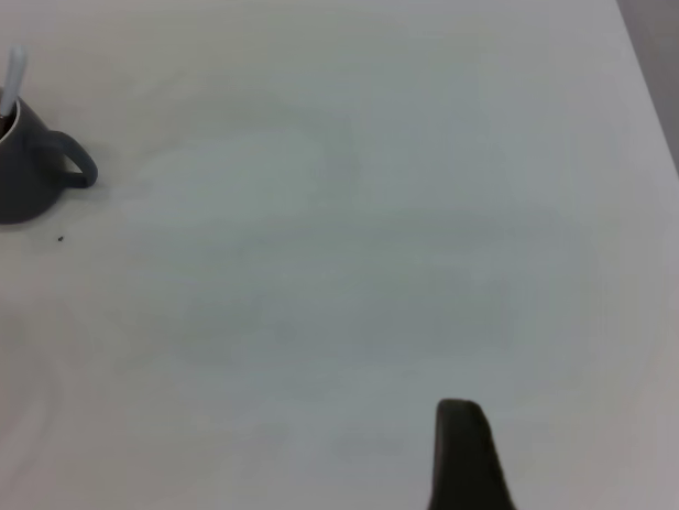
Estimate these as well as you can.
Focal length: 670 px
Camera-to-cup at [13, 174] range?
19.9 in
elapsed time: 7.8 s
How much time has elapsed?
7.8 s
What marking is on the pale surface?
A small dark speck
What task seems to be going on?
Possibly reaching toward a mug
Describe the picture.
A dark mug with a light-colored utensil in it sits at the left edge of a mostly empty pale surface, with a black gripper finger at the bottom.
